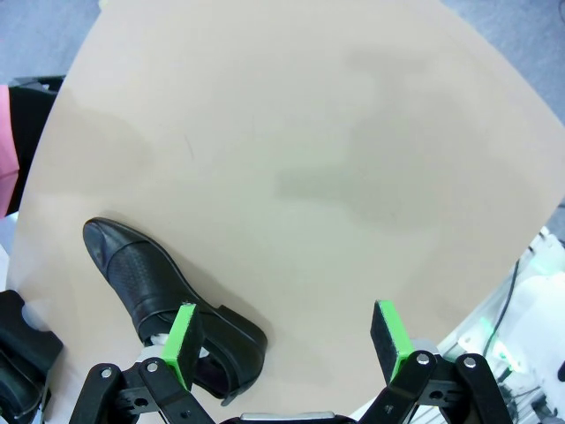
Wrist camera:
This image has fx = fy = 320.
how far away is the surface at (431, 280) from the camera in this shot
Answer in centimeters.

32

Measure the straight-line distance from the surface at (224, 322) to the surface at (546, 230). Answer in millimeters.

495

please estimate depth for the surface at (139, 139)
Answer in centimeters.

34

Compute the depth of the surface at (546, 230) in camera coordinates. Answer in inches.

15

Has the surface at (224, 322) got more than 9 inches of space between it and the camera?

yes

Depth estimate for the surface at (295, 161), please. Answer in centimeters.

31

